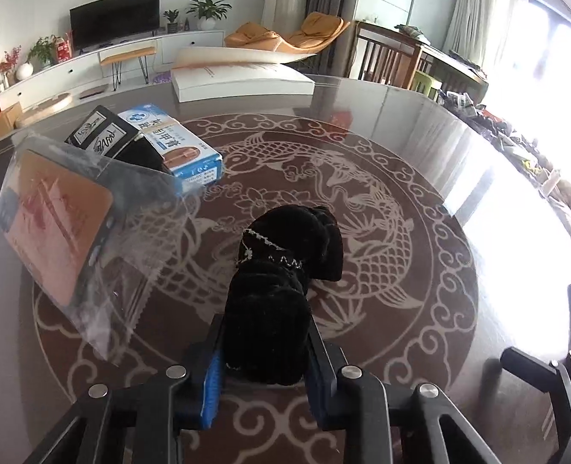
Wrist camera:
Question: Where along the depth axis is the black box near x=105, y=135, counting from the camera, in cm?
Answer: 15.0

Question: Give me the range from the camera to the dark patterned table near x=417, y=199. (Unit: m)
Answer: 0.234

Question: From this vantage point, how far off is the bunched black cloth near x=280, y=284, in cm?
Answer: 10.4

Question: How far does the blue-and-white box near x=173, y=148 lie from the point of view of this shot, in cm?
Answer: 18.4

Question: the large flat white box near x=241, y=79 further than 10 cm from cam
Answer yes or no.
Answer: Yes

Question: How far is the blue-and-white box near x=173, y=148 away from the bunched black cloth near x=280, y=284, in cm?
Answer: 14.5

